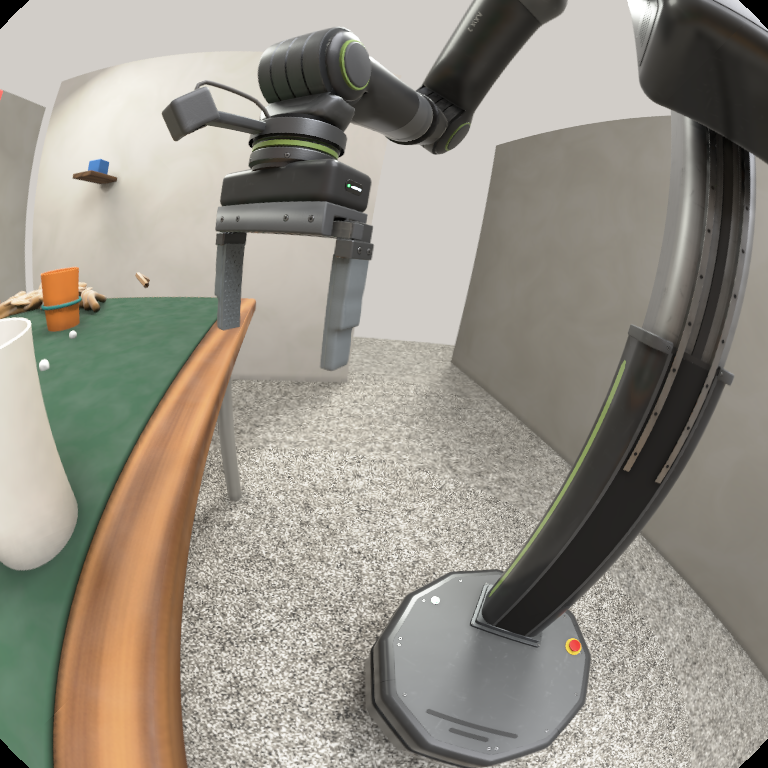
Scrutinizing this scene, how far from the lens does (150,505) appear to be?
0.18 meters

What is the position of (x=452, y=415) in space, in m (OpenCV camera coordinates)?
(0.450, 0.207, 2.030)

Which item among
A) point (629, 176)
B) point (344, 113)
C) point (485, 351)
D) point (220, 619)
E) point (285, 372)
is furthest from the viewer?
point (485, 351)

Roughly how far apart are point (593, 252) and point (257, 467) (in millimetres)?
2142

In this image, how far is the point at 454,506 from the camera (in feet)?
4.12

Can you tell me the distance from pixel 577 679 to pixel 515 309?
7.377 ft

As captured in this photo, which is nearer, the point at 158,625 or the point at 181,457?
the point at 158,625

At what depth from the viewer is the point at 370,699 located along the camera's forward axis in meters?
0.44

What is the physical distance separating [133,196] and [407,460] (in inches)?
87.59

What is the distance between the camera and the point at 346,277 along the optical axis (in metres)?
0.18

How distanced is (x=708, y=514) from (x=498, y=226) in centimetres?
250.0

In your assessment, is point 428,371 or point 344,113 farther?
point 428,371

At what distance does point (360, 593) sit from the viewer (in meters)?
0.82

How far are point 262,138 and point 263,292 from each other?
5.911 ft

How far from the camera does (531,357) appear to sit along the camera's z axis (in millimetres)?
2035

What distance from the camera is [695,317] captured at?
0.24 metres

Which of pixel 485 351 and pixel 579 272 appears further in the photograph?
pixel 485 351

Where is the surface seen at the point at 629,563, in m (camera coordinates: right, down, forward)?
(1.108, 0.810, 0.951)

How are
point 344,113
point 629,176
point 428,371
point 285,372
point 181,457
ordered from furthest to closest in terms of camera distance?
point 428,371 > point 285,372 > point 629,176 > point 181,457 > point 344,113

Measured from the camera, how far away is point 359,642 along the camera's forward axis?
2.183 feet

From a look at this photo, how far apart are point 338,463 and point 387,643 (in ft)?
3.13

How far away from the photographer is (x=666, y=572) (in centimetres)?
86.4

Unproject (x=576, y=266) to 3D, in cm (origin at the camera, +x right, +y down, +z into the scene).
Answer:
(119.8, -73.1, 161.4)
